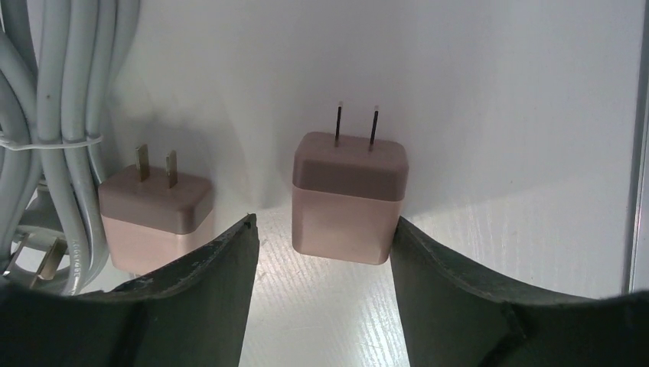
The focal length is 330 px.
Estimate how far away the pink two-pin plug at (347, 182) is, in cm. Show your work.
Physical size ~ 5.0 cm
Edge pixels: (336, 259), (355, 137)
Size in the image = sqrt((355 - 336)**2 + (259 - 137)**2) = 123 px
Distance = focal length * physical size / size in the image = 330 * 5.0 / 123 = 13.4 cm
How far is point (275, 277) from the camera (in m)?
0.176
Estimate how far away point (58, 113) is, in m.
0.120
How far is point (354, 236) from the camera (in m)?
0.130
